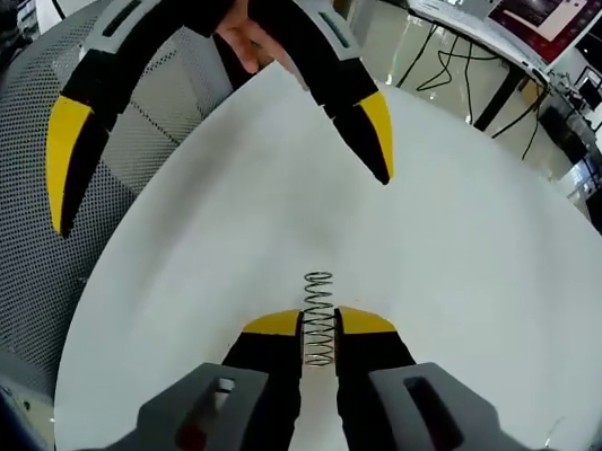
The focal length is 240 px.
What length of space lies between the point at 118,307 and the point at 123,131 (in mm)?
158

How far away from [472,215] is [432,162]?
0.246 ft

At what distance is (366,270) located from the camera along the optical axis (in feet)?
0.56

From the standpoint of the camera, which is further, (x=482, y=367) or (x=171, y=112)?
(x=171, y=112)

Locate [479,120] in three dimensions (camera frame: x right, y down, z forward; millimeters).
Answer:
(496, -284, 480)

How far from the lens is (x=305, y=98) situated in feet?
0.84

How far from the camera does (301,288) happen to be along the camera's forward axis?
0.526 ft

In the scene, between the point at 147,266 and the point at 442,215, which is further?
the point at 442,215

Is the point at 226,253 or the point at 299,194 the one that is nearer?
the point at 226,253

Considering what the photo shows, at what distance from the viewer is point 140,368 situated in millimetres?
117

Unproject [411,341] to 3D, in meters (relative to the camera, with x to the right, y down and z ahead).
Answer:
(0.080, 0.087, 0.148)

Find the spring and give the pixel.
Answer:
(319,318)

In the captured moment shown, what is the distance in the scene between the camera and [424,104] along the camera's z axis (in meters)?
0.29

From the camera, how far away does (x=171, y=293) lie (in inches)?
5.76

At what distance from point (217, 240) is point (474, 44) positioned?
1.341ft

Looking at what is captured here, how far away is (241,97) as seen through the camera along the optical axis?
0.25 metres

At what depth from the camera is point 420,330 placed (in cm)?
15.2

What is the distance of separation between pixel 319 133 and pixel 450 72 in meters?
0.79
